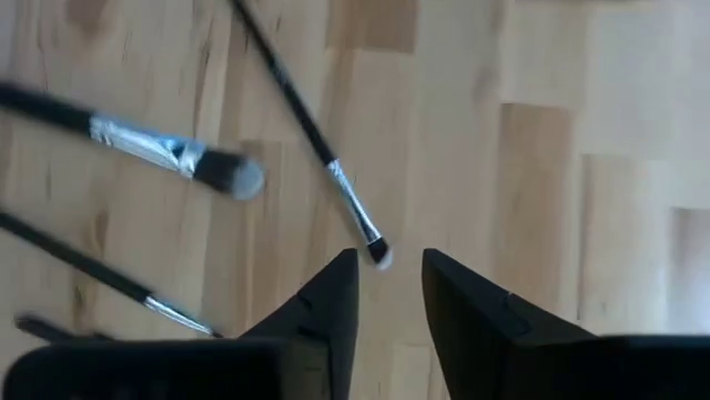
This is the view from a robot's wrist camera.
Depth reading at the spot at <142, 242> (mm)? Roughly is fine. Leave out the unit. 158
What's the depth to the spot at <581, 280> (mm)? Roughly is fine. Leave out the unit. 172
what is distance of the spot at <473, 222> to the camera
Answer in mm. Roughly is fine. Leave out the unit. 170
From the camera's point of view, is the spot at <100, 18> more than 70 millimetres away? Yes.
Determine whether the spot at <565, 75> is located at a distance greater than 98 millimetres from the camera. Yes.
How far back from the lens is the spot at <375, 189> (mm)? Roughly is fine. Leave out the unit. 168
